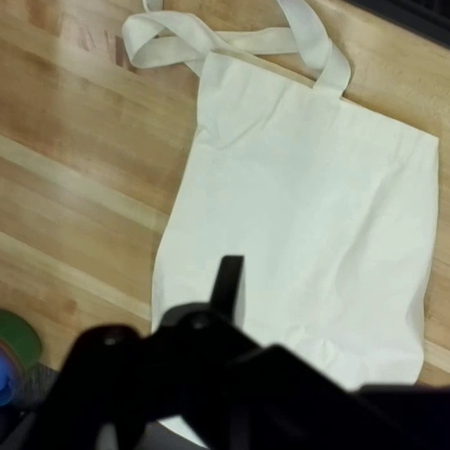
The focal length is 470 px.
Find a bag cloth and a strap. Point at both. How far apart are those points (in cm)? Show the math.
Bag cloth: pixel (307, 196), depth ≈ 42.0 cm
Strap: pixel (152, 51), depth ≈ 42.6 cm
Difference across the image ≈ 19.1 cm
Depth difference = 42.6 − 42.0 = 0.6 cm
Total distance = √(difference across the image² + depth difference²) = √(19.1² + 0.6²) = 19.1 cm
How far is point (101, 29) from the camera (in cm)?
43.6
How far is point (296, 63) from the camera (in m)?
0.411
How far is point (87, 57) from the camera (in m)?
0.451
